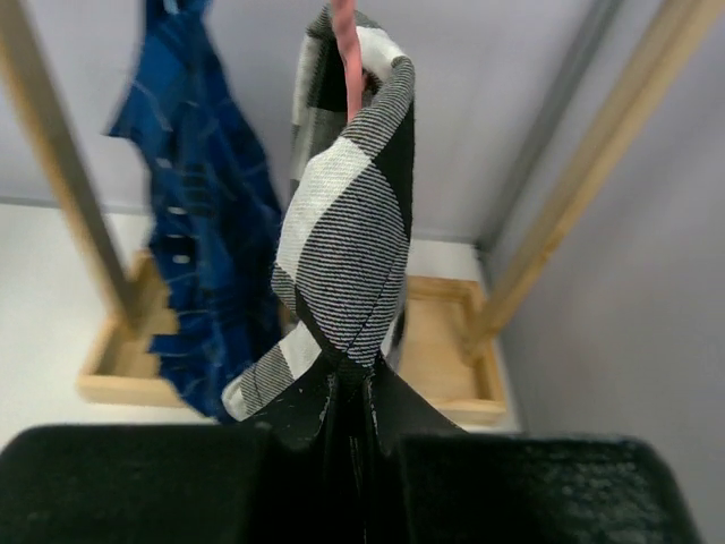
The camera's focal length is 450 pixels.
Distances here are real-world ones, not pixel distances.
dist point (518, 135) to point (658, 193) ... 31.8 cm.
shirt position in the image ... (346, 249)
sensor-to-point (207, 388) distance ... 55.3 cm.
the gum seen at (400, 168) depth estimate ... Not in view.
